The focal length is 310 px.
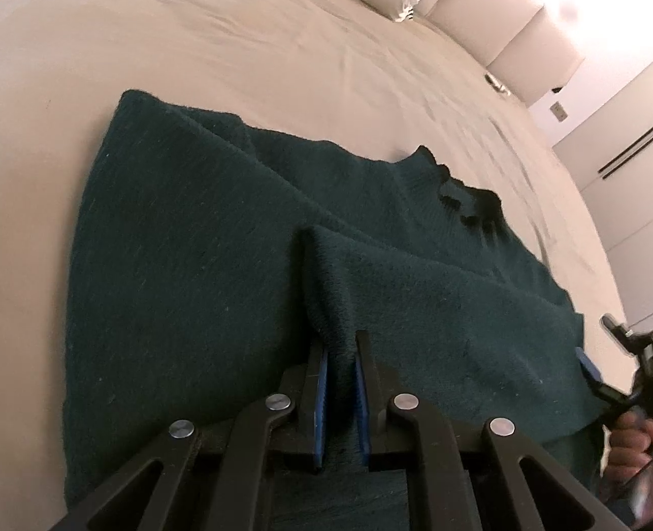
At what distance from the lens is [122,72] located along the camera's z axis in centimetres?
14.1

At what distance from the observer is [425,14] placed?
1.219 m

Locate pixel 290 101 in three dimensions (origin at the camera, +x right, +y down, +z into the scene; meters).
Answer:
(-0.027, -0.120, 0.211)

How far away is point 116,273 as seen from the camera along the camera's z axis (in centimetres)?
9.5

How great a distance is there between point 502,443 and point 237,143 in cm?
16.5

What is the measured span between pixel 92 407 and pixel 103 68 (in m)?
0.190

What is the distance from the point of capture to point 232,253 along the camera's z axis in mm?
121

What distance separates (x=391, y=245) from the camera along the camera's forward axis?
0.614 feet

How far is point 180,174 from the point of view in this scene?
0.386 feet

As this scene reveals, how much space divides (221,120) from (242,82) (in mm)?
70

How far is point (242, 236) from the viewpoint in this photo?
0.412 feet

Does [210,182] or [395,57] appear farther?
[395,57]

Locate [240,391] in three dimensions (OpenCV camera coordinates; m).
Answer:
(-0.031, 0.045, 0.105)

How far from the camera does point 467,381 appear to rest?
165 mm

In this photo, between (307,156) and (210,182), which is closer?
(210,182)

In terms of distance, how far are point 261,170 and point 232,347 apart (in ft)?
0.265

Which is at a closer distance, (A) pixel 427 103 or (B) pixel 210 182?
(B) pixel 210 182
